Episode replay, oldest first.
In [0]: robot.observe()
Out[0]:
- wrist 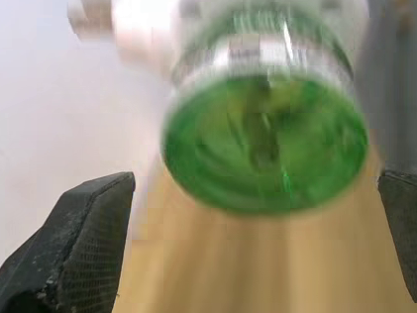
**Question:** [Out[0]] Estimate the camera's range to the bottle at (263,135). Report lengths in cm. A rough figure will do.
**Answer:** 10 cm

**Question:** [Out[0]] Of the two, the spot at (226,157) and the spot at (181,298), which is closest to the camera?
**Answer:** The spot at (226,157)

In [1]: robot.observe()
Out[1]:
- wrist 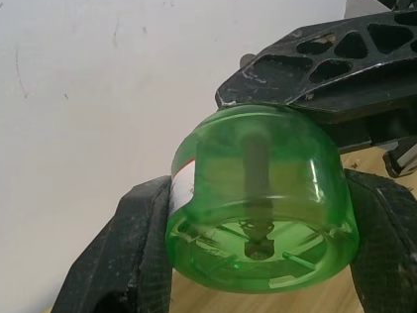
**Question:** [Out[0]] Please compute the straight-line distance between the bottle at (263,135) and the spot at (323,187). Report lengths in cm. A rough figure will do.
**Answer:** 2 cm

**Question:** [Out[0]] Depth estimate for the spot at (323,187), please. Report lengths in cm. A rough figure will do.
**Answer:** 10 cm

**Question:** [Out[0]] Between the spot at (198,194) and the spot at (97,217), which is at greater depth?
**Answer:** The spot at (198,194)

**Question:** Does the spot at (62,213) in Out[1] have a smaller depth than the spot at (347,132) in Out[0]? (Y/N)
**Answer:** N

